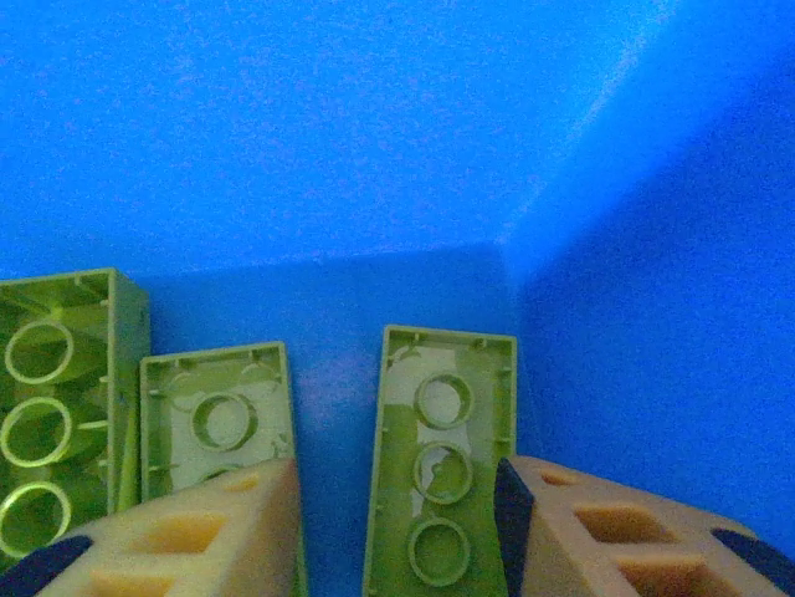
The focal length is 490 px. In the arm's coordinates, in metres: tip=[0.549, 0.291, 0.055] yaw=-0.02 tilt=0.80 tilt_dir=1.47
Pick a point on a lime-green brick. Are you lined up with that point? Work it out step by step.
Lime-green brick: pixel (441, 473)
Where the gripper would land if lowered straight down: (390, 482)
Gap right in the image: about 0.013 m
Gap up in the image: about 0.002 m
Image right, in the arm's axes = (cos(yaw), sin(yaw)) = (cos(-0.02), sin(-0.02)) = (1.000, -0.020)
Image up, in the arm's axes = (-sin(yaw), cos(yaw)) = (0.020, 1.000)
Move = gap right * image right + gap up * image up = 0.013 * (1.000, -0.020) + 0.002 * (0.020, 1.000) = (0.013, 0.002) m
New position = tip + move = (0.549, 0.291) + (0.013, 0.002) = (0.562, 0.293) m
Length of the move = sqrt(0.013^2 + 0.002^2) = 0.013 m
Lined up (within 0.02 m)? 0.013 < 0.02, so yes
